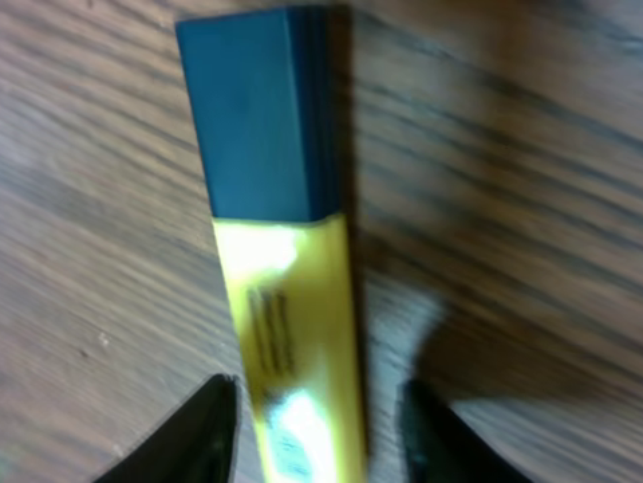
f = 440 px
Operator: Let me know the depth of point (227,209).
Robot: 0.077 m.
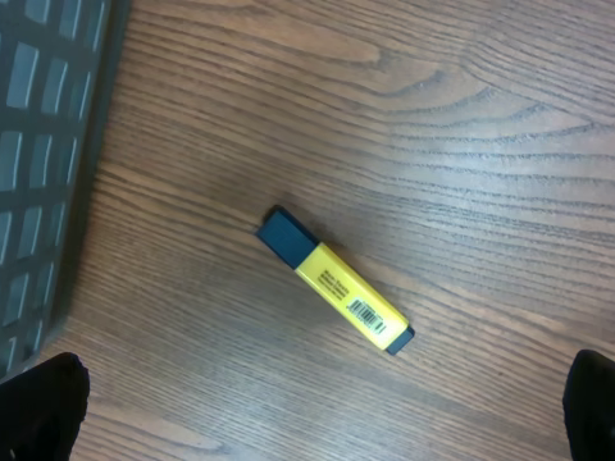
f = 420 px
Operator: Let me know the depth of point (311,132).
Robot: 0.258 m.
